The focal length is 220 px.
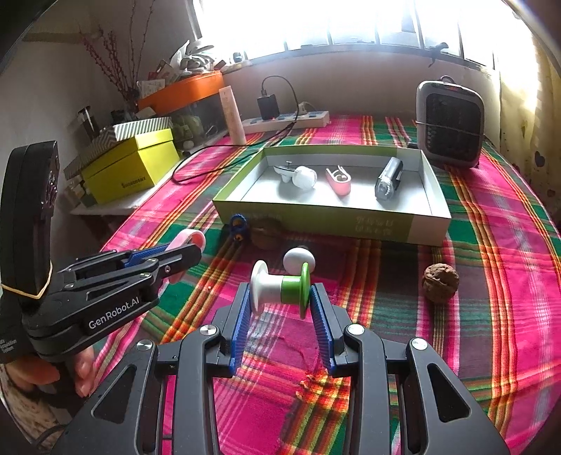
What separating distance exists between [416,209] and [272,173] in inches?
8.24

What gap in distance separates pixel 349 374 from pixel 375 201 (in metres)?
0.20

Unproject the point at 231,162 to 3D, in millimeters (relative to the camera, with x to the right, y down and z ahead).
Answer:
(-93, -141, 399)

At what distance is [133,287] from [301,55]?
0.69m

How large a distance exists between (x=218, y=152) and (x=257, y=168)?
0.699 ft

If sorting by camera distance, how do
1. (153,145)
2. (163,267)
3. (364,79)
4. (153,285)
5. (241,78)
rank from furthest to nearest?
(241,78), (364,79), (153,145), (163,267), (153,285)

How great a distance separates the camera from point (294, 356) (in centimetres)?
13.1

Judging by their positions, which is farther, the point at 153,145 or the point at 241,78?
the point at 241,78

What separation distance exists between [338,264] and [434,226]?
0.09 metres

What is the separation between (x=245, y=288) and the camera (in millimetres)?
109

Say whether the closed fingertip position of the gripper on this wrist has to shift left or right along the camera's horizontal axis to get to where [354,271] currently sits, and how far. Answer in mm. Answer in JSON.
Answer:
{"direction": "right", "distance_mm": 62}

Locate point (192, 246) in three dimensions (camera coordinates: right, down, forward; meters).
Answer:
(-0.067, 0.009, 0.159)

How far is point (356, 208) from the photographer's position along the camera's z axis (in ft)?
0.56

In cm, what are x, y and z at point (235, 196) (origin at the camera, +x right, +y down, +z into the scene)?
(-5.5, -4.8, 26.9)

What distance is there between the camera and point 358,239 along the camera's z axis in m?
0.19

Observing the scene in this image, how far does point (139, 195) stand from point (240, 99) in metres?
0.47

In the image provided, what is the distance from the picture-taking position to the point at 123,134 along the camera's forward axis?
0.33 m

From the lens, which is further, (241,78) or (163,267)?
(241,78)

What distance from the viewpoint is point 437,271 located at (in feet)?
0.40

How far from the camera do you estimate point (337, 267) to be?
17.7cm

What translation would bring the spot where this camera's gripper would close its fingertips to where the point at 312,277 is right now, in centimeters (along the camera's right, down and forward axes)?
(2.7, -0.1, 4.7)

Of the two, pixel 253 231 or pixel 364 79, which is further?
pixel 364 79

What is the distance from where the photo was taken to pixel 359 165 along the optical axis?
282 mm

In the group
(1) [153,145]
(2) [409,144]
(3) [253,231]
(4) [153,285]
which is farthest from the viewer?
(1) [153,145]

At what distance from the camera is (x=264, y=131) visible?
516mm

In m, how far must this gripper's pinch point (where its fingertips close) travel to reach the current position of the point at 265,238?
0.08

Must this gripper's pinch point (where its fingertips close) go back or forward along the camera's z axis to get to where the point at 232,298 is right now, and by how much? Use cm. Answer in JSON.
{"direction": "forward", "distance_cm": 4.8}
